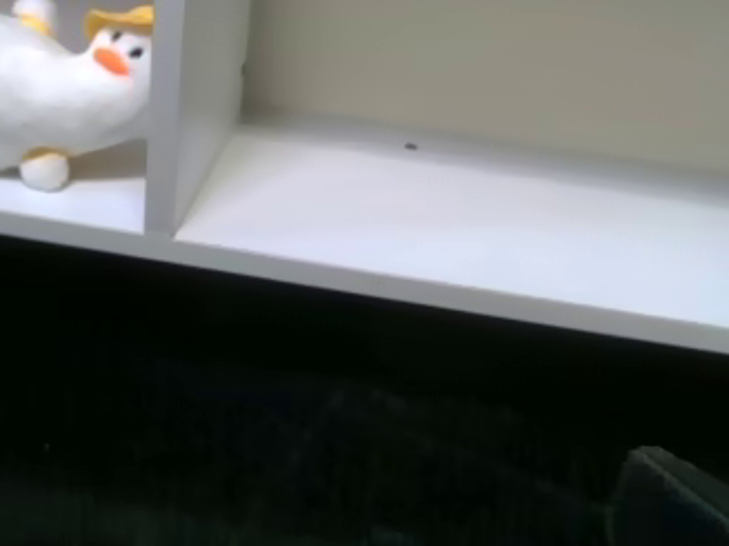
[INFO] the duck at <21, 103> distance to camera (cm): 33
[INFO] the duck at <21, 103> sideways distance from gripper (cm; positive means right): -12
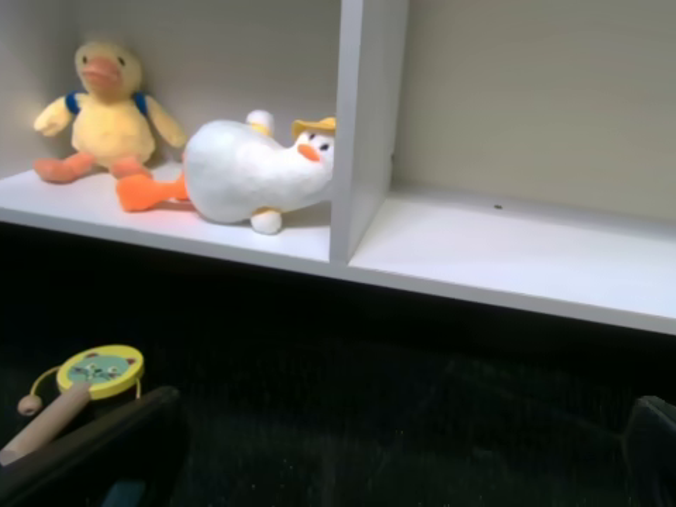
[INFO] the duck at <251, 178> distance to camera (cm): 33
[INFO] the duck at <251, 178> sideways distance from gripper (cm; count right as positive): -12
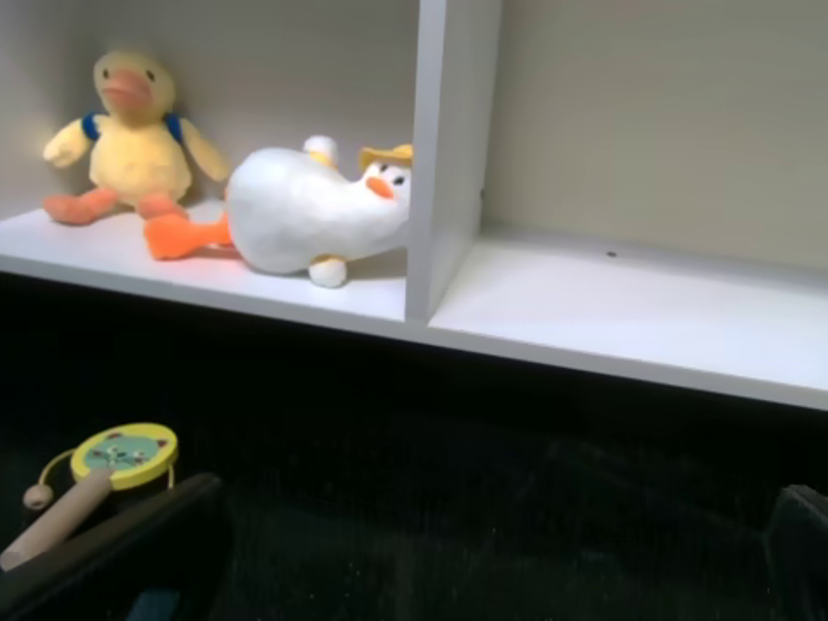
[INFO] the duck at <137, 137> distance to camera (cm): 40
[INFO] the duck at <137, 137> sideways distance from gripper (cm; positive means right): -27
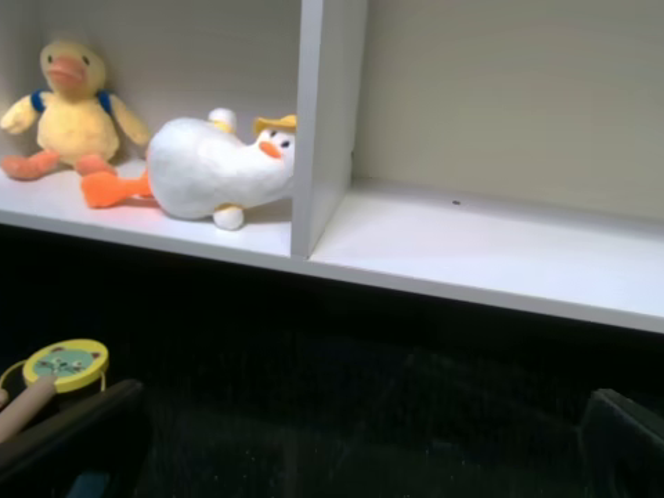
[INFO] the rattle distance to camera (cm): 31
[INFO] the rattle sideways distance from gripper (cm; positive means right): -21
